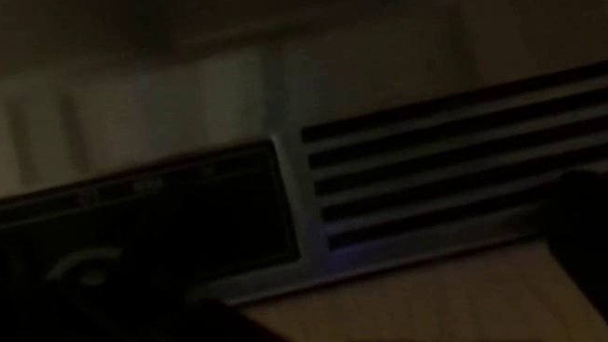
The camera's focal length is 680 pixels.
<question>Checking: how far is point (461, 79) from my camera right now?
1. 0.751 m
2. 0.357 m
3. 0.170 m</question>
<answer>3</answer>
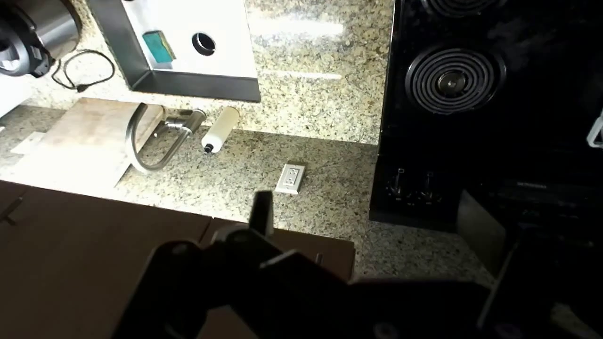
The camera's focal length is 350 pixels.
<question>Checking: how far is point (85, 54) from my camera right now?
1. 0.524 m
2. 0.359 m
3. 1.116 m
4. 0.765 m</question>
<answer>3</answer>
